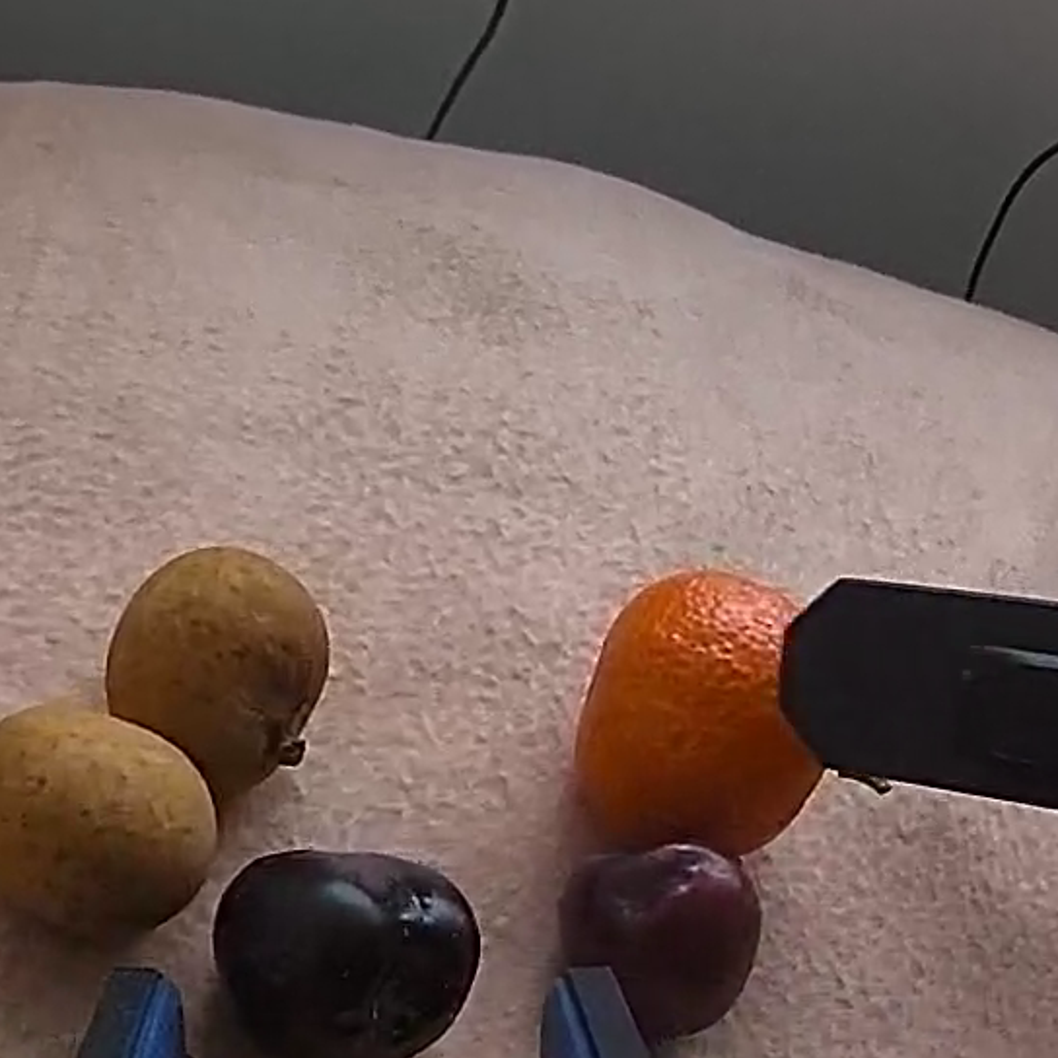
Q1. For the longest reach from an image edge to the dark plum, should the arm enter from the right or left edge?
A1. right

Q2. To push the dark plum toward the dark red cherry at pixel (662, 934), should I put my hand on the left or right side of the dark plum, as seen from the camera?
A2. left

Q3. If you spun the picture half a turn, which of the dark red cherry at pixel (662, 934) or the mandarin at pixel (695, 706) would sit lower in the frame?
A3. the mandarin

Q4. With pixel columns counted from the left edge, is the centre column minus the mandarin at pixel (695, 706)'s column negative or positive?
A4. negative

